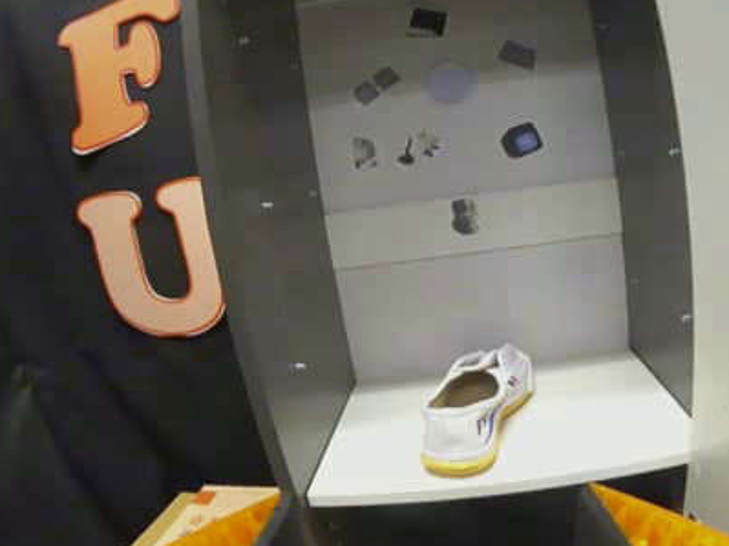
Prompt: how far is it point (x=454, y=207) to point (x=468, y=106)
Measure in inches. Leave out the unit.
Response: 5.4

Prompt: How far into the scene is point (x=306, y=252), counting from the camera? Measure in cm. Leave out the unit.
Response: 60.5

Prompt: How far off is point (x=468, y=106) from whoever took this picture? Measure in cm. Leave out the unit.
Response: 65.9

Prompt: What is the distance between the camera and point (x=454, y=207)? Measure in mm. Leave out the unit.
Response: 684

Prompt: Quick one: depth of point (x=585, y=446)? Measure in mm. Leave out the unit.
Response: 501

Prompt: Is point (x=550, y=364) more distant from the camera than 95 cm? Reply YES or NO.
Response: NO

